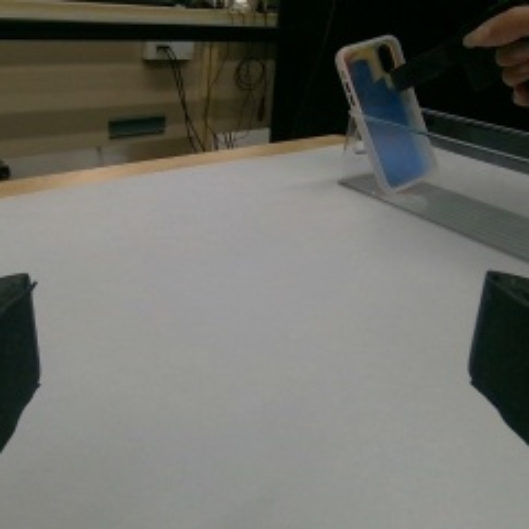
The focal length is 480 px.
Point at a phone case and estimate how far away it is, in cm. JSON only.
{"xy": [384, 106], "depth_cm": 46.5}
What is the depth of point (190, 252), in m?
0.343
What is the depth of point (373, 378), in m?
0.237
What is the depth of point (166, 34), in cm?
116.3
